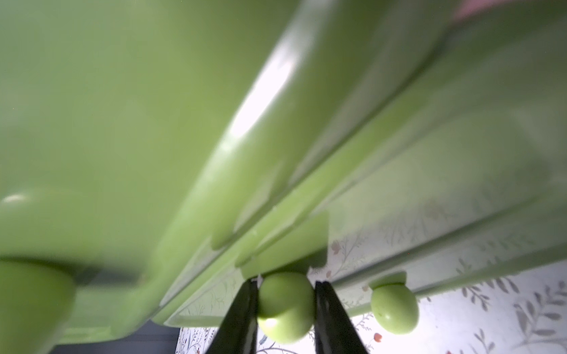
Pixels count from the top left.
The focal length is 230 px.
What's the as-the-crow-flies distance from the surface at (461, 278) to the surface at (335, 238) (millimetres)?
Approx. 98 mm.
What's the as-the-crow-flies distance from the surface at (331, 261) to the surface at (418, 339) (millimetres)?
Approx. 108 mm.
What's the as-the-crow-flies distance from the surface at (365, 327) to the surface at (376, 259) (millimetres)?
Approx. 113 mm.
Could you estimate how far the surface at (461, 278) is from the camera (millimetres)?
Approx. 127 mm.
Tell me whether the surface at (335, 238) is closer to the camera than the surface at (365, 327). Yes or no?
Yes.
